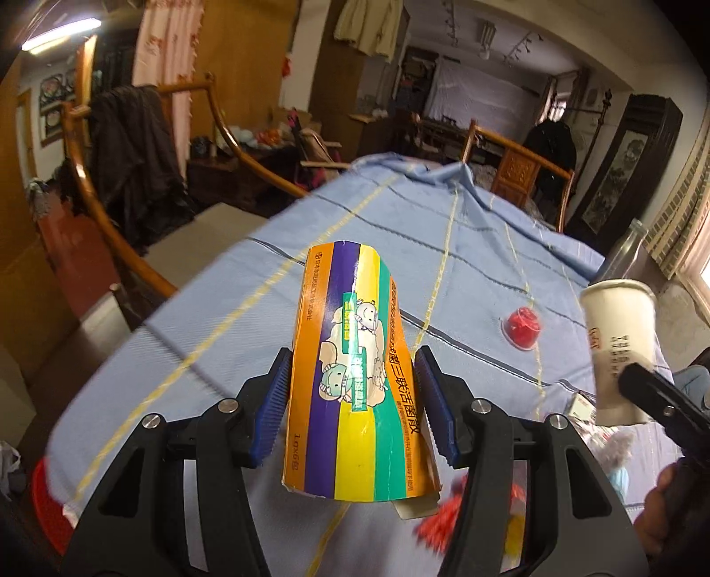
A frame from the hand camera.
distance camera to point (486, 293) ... 13.8 in
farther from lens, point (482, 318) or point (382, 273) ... point (482, 318)
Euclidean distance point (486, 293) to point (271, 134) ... 78.3 in
